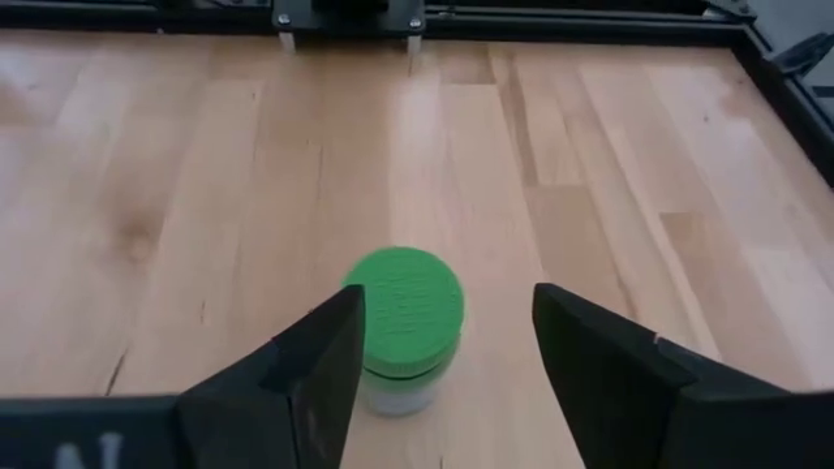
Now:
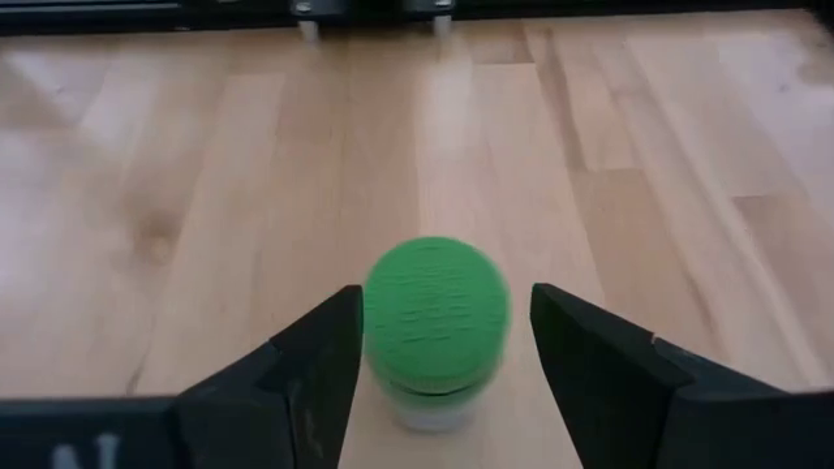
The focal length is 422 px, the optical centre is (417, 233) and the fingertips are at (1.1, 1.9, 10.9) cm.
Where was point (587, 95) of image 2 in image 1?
[541, 117]
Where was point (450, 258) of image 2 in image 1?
[416, 264]
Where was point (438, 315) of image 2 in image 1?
[406, 312]
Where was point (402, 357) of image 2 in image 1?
[375, 348]
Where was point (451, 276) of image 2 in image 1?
[418, 281]
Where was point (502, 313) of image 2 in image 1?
[459, 309]
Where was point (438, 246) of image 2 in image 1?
[406, 255]
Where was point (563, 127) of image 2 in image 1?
[520, 145]
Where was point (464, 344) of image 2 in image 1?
[427, 336]
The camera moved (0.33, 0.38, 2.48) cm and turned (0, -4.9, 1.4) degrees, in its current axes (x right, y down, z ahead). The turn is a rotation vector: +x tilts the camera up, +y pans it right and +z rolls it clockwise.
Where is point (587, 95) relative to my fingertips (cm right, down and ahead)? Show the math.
Same point in image 1: (541, 117)
Lens distortion: small
With the camera's turn undone = (541, 117) rotated by (0, 4.9, -1.4) degrees = (578, 110)
Disparity in y = 110 − 95 = 15 px
Pixels from centre = 110 − 233 = -123 px
Depth = (focal length × move down − pixels from centre × move ahead) ÷ disparity = (422 × 0.38 − (-123) × 2.48) ÷ 15 = (160.36 − (-305.04)) ÷ 15 = 465.4 ÷ 15 = 31.0 cm
Right of the camera = (x − centre x) × depth ÷ focal length = (587 − 417) × 31.0 ÷ 422 = 12.5 cm
Down from the camera = (y − centre y) × depth ÷ focal length = (95 − 233) × 31.0 ÷ 422 = -10.1 cm
From the fingertips = (right, down, depth) − fingertips = (12.5, -10.1, 31.0) − (1.1, 1.9, 10.9) = (11.4, -12.0, 20.1) cm
Between the fingers? no
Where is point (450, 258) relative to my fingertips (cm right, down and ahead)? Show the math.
Same point in image 1: (416, 264)
Lens distortion: small
With the camera's turn undone = (416, 264) rotated by (0, 4.9, -1.4) degrees = (453, 264)
Disparity in y = 264 − 258 = 6 px, too small to triangulate
Depth by eye ≈ 13.4 cm
Right of the camera = (x − centre x) × depth ÷ focal length = (450 − 417) × 13.4 ÷ 422 = 1.0 cm
Down from the camera = (y − centre y) × depth ÷ focal length = (258 − 233) × 13.4 ÷ 422 = 0.8 cm
From the fingertips = (right, down, depth) − fingertips = (1.0, 0.8, 13.4) − (1.1, 1.9, 10.9) = (-0.1, -1.1, 2.5) cm
Between the fingers? no
